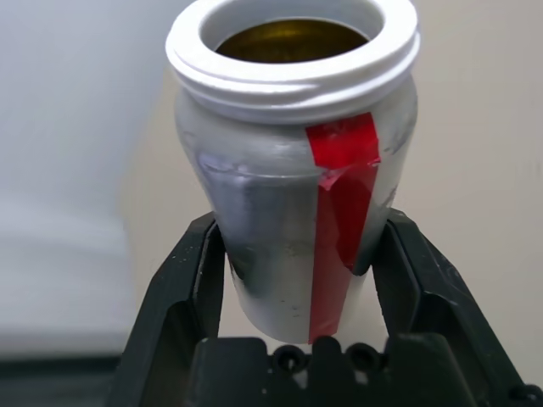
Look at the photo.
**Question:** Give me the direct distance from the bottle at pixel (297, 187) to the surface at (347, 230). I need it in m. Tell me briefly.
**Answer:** Estimated: 0.021 metres.

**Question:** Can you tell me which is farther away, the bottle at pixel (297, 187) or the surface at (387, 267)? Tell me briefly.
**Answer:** Farther: the surface at (387, 267)

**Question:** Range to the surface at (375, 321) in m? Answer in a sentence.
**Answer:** That's 0.242 metres.

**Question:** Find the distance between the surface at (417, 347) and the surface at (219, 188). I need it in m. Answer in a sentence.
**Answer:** I'd say 0.050 metres.

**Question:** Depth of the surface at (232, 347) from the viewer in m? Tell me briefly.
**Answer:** Maybe 0.063 metres.

